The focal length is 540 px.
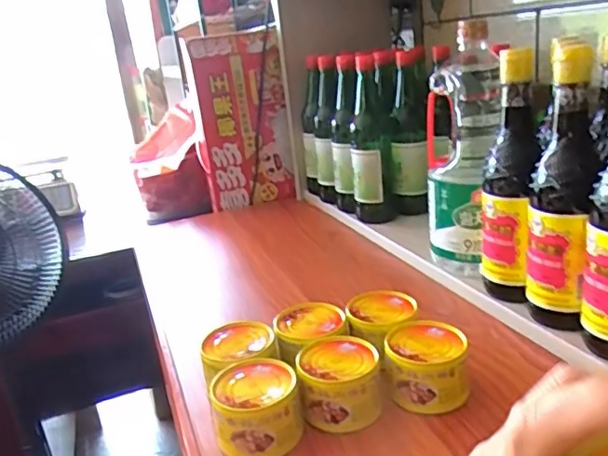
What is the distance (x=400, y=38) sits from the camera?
4.137 feet

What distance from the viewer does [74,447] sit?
185.0cm

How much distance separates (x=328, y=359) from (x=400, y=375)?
0.06 metres

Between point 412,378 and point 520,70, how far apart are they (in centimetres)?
32.3

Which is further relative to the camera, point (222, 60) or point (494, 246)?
point (222, 60)

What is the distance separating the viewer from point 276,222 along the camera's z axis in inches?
44.62

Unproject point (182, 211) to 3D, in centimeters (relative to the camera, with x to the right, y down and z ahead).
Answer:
(-31.4, -4.2, 139.8)

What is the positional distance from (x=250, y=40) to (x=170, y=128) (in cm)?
62.1

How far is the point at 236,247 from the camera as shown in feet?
3.76

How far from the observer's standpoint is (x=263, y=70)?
49.12 inches

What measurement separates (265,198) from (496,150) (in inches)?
29.50

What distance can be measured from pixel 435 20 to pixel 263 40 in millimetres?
409

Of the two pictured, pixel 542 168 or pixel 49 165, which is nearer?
pixel 542 168

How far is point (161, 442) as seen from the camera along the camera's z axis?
191.1cm

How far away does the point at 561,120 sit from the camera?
494 millimetres

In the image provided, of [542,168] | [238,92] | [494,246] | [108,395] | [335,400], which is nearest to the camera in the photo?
[335,400]

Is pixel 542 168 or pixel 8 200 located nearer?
pixel 542 168

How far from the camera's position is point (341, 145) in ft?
3.22

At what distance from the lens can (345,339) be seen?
50.4cm

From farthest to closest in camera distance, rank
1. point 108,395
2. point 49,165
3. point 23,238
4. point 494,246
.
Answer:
point 49,165 > point 108,395 > point 23,238 > point 494,246

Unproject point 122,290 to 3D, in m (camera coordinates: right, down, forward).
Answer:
(-0.422, 0.146, 1.264)

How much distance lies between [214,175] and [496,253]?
2.691 feet

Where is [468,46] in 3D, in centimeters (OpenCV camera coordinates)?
(19.5, -21.6, 64.4)
